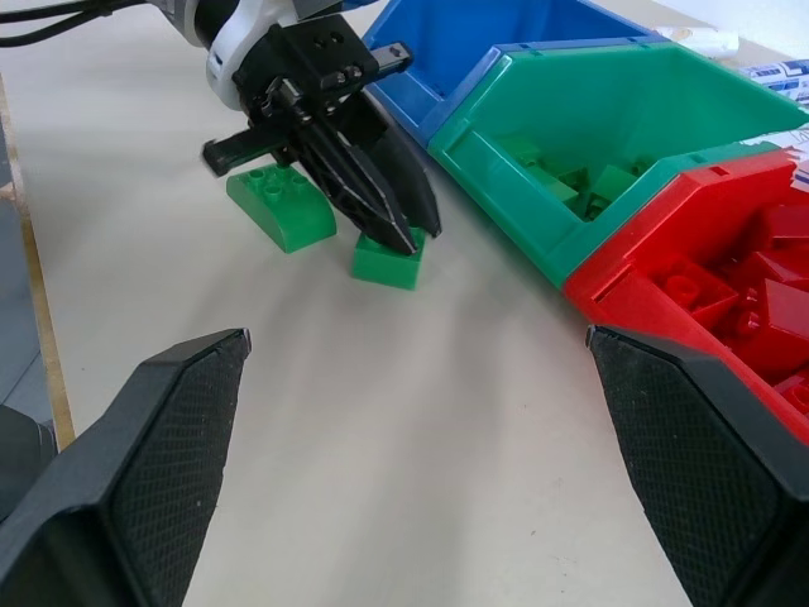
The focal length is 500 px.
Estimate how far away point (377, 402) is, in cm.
20.0
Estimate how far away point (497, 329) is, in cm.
23.2
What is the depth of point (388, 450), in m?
0.186
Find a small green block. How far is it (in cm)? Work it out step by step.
Location: (377, 264)
Opposite edges: (355, 248), (421, 261)
Span in the image = sqrt((421 - 355)**2 + (261 - 248)**2) = 67 px
Real span ~ 3.1 cm
Distance = focal length * real span / span in the image = 500 * 3.1 / 67 = 23.1 cm
